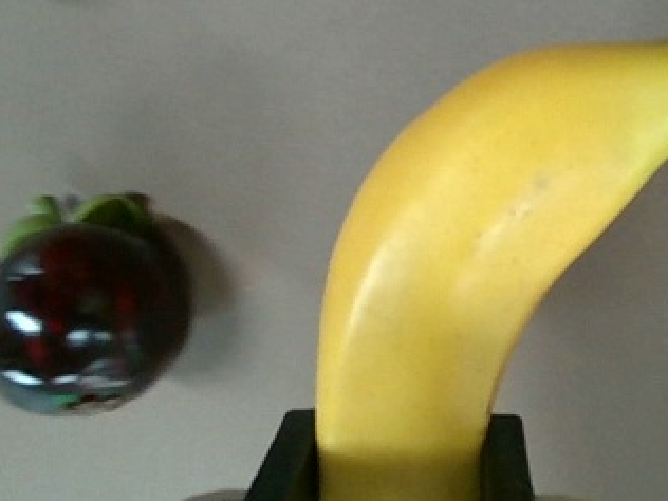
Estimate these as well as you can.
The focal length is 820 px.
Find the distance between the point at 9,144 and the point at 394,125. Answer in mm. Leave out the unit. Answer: 150
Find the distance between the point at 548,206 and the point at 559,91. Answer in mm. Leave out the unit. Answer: 18
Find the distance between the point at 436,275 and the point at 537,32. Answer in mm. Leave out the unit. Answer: 86
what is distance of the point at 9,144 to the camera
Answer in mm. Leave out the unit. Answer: 296
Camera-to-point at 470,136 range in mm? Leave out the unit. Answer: 127
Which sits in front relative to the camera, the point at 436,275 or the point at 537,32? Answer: point at 436,275
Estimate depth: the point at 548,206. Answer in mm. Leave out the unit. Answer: 124
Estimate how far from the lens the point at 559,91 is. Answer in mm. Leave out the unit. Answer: 124
